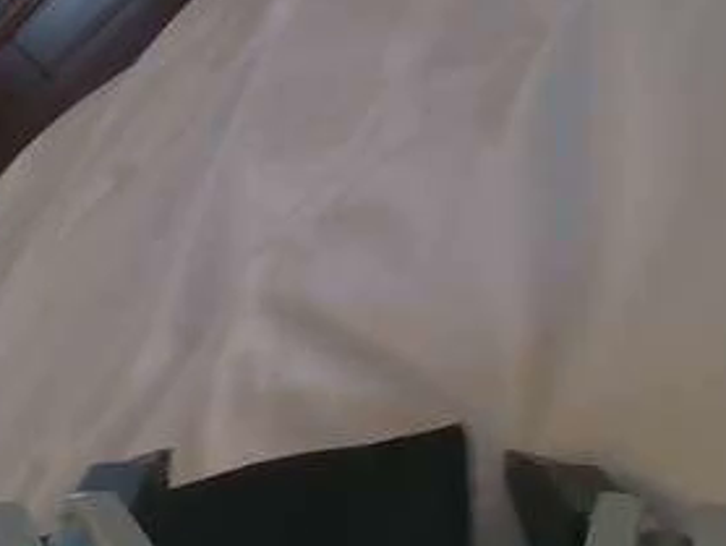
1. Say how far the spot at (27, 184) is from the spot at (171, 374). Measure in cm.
77.2cm
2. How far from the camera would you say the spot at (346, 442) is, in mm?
223mm
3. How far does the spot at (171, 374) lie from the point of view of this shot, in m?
0.366m
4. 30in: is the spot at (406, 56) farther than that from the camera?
nope
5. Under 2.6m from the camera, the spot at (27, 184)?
yep
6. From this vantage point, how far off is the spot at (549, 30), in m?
0.304m
